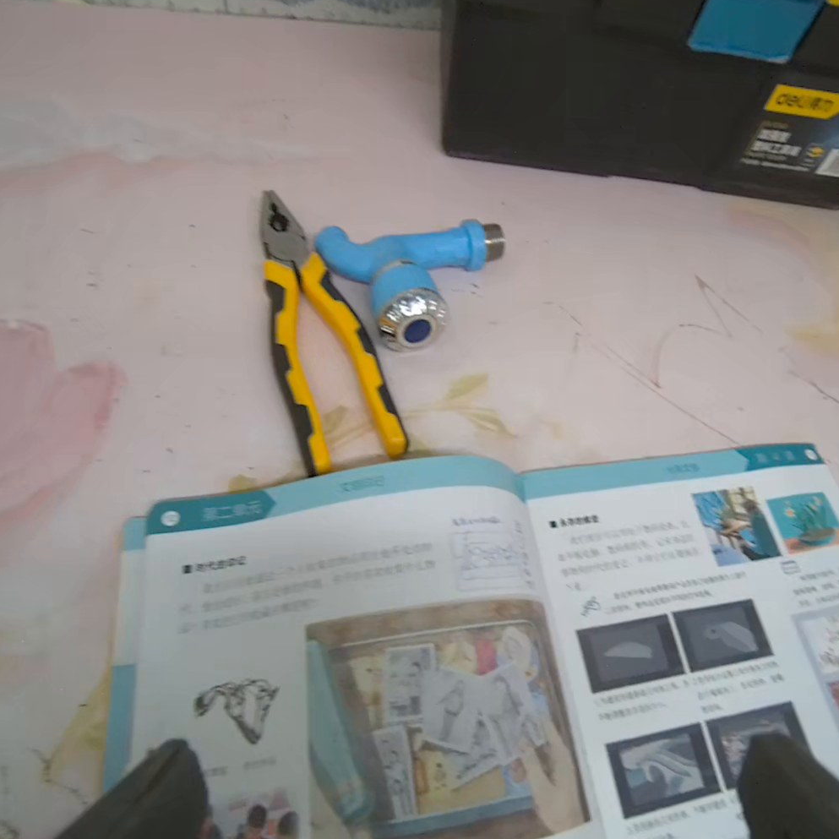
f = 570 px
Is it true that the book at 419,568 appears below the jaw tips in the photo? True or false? False.
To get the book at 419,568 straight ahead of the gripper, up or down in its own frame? Down.
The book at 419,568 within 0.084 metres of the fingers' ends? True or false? False.
